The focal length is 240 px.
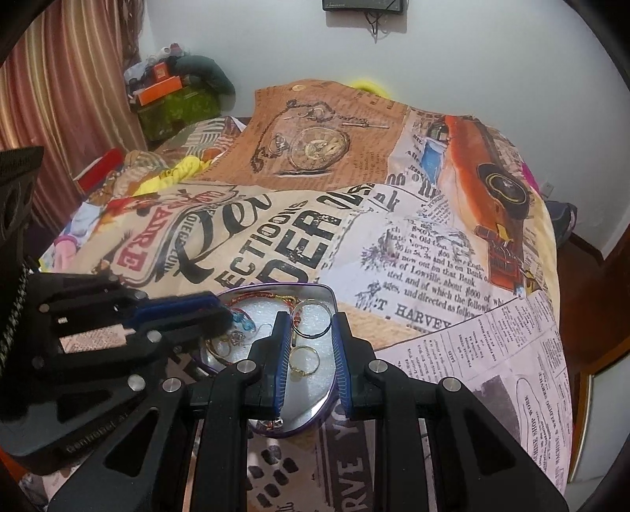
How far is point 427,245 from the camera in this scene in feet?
0.697

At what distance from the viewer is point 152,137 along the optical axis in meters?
1.291

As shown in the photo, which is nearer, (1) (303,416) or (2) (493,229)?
(1) (303,416)

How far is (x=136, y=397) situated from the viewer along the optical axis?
0.060m

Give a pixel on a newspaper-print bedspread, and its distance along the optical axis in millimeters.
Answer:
(394, 244), 215 millimeters

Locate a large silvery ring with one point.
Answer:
(313, 318)

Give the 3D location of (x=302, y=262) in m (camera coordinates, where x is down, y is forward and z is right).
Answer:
(0.001, 0.213, -0.004)

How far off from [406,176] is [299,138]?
250mm

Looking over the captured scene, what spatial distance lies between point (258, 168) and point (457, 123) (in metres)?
0.542

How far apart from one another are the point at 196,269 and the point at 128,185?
0.746m

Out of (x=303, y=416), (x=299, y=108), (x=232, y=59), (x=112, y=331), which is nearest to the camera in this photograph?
(x=303, y=416)

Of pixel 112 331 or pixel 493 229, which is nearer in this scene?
pixel 112 331

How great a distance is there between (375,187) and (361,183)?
5.9cm

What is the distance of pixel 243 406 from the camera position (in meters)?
0.064

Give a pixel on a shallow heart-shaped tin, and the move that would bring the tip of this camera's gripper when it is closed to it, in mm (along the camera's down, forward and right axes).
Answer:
[315,410], offset (41, -20, 3)

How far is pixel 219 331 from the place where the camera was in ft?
0.403

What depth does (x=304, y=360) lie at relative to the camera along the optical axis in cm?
13.7

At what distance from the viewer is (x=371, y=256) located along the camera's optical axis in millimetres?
209

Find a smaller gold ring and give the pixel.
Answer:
[303,360]

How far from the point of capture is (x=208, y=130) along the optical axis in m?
0.882

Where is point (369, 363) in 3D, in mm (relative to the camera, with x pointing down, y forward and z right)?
(37, 79, 22)
